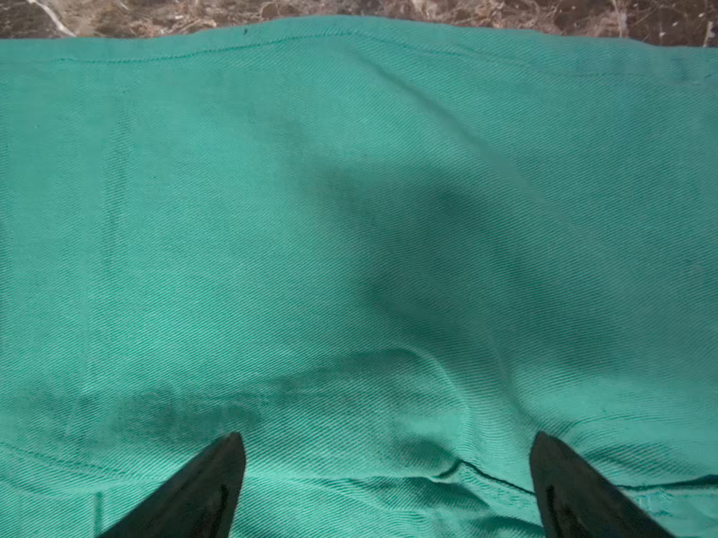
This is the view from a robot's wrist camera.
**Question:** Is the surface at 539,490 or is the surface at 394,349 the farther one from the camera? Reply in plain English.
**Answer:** Seen from the camera, of the surface at 539,490 and the surface at 394,349 the further one is the surface at 394,349.

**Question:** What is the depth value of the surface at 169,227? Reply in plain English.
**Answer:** Seen from the camera, the surface at 169,227 lies at a depth of 0.167 m.

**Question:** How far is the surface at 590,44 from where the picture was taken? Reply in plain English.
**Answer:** From the viewpoint of this photo, the surface at 590,44 is 0.150 m away.

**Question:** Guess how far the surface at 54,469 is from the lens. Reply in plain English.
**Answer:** The z-distance from the camera to the surface at 54,469 is 0.155 m.

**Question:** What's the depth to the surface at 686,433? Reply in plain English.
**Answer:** As far as I can tell, the surface at 686,433 is 0.137 m from the camera.

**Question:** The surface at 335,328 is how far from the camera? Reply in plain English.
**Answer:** The distance from the camera to the surface at 335,328 is 0.154 m.

